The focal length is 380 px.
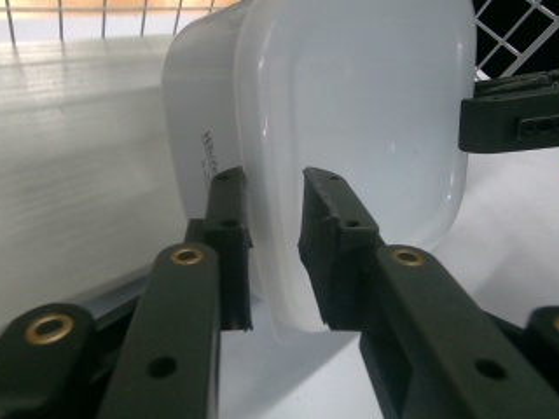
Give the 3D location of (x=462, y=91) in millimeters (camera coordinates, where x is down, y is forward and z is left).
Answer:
(-50, 168, -77)

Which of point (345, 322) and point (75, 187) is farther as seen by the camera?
point (75, 187)

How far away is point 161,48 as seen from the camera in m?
0.248

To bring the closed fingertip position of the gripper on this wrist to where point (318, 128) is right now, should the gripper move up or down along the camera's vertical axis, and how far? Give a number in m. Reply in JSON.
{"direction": "up", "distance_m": 0.028}

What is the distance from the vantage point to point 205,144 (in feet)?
0.450

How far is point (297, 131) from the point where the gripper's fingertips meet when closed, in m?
0.026

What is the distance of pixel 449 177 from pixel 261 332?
11.2cm

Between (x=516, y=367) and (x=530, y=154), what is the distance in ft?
1.347

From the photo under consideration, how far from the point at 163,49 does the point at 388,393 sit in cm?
24.7

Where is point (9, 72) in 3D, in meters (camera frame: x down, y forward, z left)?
(-0.071, 0.183, 0.139)

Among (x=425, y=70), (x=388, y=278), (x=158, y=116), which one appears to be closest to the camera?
(x=388, y=278)

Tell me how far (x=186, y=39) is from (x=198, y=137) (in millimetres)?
36

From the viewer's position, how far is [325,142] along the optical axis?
0.419ft

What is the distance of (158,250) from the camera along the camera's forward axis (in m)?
0.157

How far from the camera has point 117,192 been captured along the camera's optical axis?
0.166 meters

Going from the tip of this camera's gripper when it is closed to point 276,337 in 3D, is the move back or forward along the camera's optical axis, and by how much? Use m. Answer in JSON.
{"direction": "forward", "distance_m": 0.057}

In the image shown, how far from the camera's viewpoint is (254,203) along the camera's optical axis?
114mm

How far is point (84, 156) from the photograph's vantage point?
17.1 cm

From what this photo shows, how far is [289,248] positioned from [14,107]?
15.3 centimetres

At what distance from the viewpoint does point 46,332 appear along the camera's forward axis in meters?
0.057

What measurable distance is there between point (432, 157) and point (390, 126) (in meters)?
0.032

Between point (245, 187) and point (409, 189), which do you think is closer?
point (245, 187)

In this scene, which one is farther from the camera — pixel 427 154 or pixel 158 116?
pixel 158 116

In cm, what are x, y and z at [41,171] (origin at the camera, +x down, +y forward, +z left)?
(-1.6, 15.7, 10.4)

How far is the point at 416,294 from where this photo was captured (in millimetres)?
65

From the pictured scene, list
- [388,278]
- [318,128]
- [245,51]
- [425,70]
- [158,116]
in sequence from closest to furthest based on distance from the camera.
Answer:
[388,278]
[245,51]
[318,128]
[425,70]
[158,116]

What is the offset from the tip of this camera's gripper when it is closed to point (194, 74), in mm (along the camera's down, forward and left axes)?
(-49, 17, 30)
